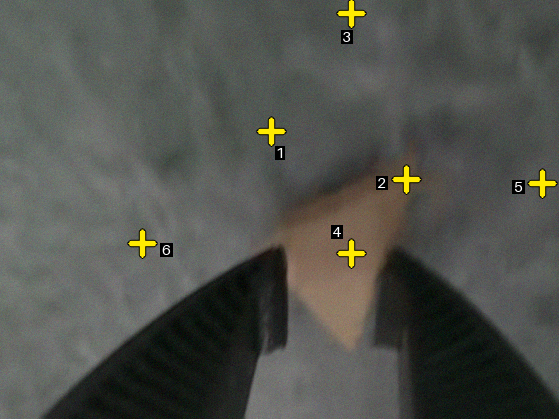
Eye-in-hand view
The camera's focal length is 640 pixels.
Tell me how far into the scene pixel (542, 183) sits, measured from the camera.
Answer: 120 millimetres
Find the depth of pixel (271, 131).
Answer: 126 millimetres
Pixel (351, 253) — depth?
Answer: 132 millimetres
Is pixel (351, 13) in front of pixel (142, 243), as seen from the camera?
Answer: yes
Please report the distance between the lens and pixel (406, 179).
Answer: 125 millimetres
